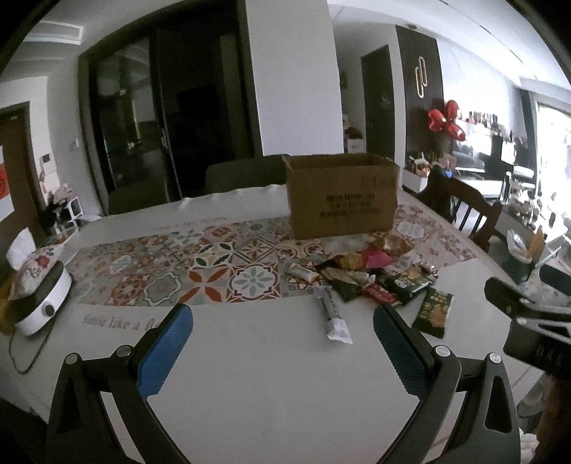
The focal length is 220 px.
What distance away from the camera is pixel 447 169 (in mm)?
2036

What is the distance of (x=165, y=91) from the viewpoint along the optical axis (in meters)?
1.229

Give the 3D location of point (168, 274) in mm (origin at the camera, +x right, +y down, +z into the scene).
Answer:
(-235, 66, 404)

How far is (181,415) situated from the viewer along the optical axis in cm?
17.2

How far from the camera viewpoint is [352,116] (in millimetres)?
3498

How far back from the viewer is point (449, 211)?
0.666m

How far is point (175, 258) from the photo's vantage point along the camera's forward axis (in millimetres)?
454

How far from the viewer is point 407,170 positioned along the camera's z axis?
2.243 m

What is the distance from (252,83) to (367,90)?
2635 millimetres

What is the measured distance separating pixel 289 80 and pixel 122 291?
1.523 m

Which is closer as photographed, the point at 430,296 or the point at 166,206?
the point at 430,296

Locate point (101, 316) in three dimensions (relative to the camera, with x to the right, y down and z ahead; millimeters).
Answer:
(-352, 144, 300)

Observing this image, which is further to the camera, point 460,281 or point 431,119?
point 431,119

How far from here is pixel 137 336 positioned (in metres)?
0.268

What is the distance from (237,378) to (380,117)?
353.2cm

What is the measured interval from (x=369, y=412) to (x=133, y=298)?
426mm

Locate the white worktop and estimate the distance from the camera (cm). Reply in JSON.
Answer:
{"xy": [268, 386], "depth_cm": 20.9}

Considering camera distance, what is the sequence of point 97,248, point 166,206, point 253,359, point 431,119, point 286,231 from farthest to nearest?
point 431,119 → point 166,206 → point 97,248 → point 286,231 → point 253,359
